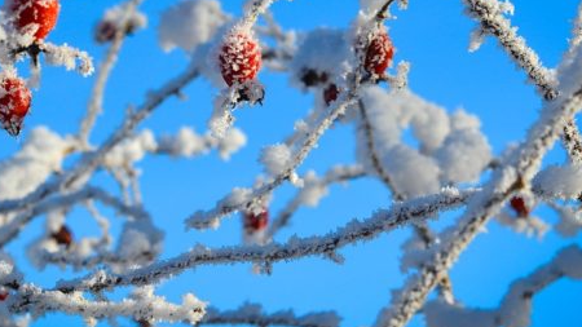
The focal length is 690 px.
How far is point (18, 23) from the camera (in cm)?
20.6
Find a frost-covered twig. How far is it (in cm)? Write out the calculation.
Location: (273, 248)
Edge pixels: (56, 287), (471, 194)
Span in pixels = sqrt((471 - 56)^2 + (287 - 194)^2) = 425 px
Real span: about 13.7 cm
Depth = focal length * real span / span in pixels = 690 * 13.7 / 425 = 22.2 cm
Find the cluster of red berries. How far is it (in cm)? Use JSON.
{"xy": [27, 23], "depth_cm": 20.5}
